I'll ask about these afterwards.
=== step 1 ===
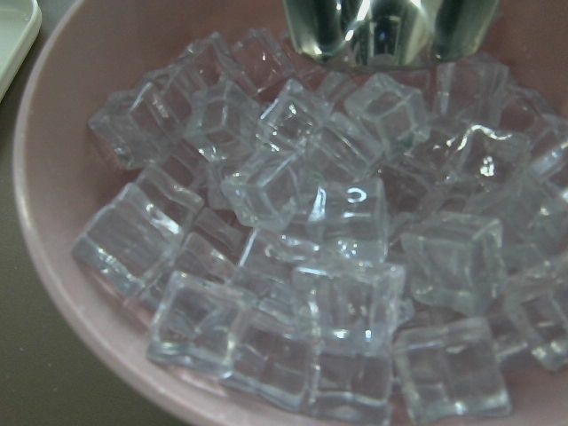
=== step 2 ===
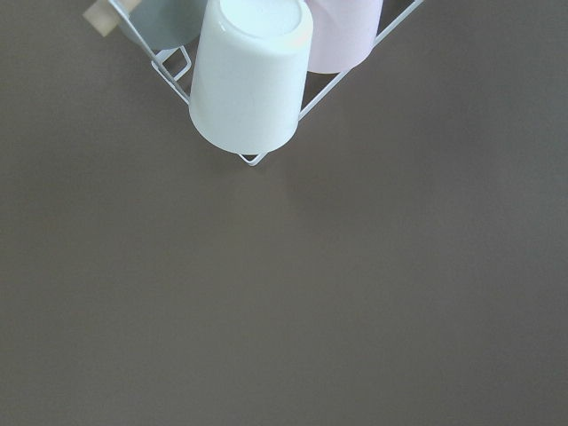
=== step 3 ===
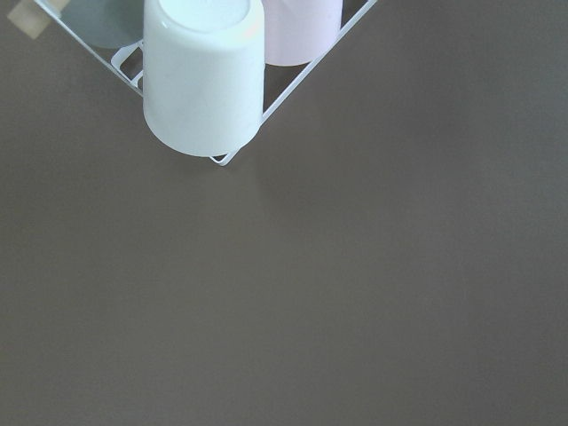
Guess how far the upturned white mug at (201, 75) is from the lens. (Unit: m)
That's 0.211 m.
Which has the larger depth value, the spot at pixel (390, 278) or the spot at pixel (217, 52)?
The spot at pixel (390, 278), it's more distant.
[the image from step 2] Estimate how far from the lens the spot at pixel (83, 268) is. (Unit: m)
The spot at pixel (83, 268) sits about 0.361 m away.
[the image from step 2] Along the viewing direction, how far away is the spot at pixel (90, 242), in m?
Looks like 0.362 m.
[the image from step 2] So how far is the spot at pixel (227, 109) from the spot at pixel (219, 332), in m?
My estimate is 0.203 m.
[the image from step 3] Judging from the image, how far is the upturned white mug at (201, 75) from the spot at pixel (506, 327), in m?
0.297 m or so.
